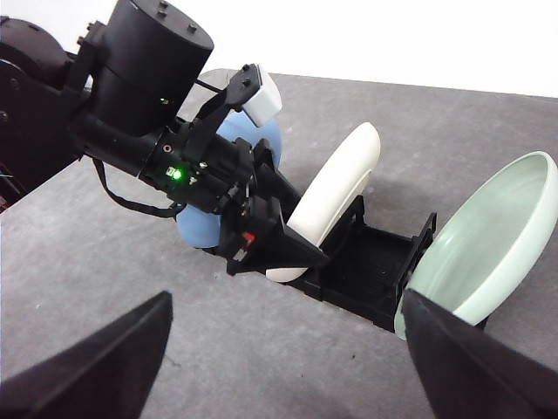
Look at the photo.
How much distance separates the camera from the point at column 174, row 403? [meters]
Its depth is about 0.413 meters.
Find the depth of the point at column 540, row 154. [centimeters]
It's roughly 33.3 centimeters from the lens.
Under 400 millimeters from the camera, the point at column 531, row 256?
Yes.
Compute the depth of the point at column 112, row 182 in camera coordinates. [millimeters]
That's 774 millimeters.
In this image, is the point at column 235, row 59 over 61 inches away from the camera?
No.
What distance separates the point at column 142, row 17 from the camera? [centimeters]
23.3 centimeters or so.
